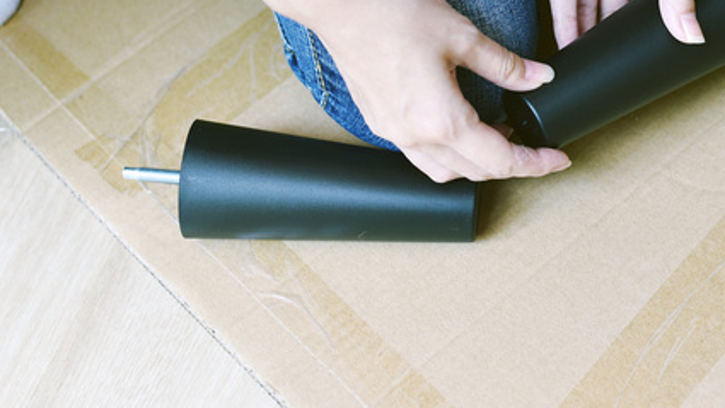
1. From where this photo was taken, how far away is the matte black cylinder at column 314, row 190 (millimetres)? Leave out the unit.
788
